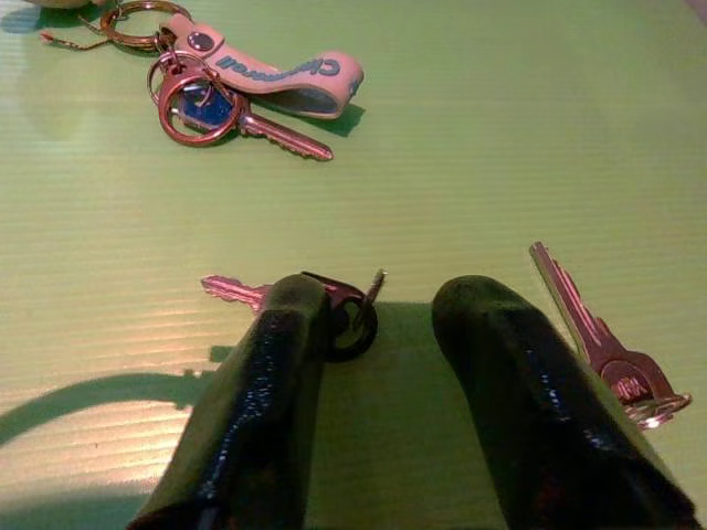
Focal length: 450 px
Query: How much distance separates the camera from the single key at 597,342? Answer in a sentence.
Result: I'd say 11.9 cm.
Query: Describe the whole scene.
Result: Several metal keys are spread over a ridged green surface. One at the upper left is on a set of rings with a pink strap, while two others lie near the gripper's dark fingers. A curved shadow falls across the lower left.
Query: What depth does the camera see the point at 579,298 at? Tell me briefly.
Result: Close to 12.6 cm.
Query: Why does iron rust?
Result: Iron rusts because it reacts with oxygen and water.
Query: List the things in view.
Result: Keys, key rings, pink strap, gripper fingers, green surface
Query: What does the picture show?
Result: Two dark gripper fingers reach over a green surface with several keys lying on it.
